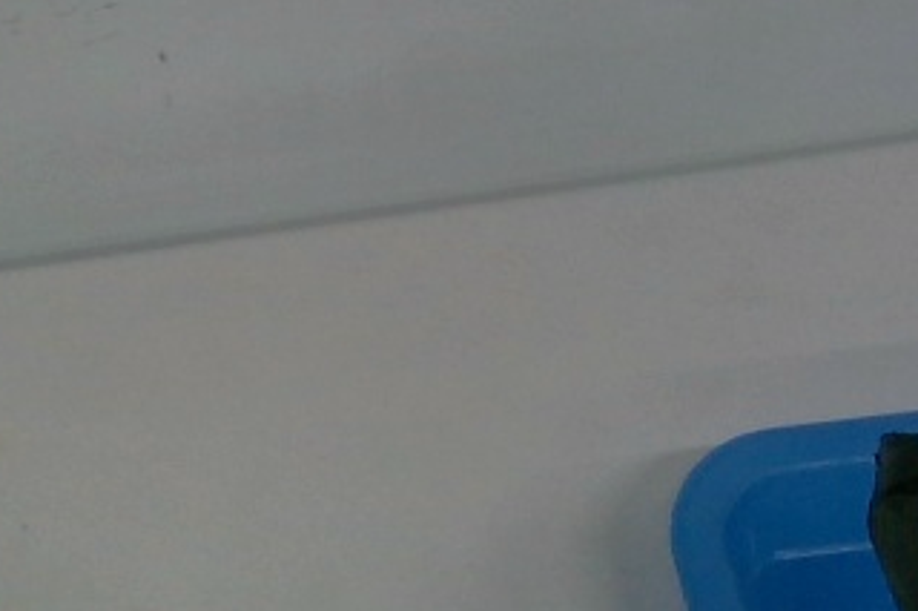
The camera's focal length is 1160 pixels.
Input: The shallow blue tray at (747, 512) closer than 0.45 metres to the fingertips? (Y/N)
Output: Y
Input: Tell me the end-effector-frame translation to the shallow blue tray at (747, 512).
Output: right 0.107 metres; down 0.143 metres; forward 0.145 metres
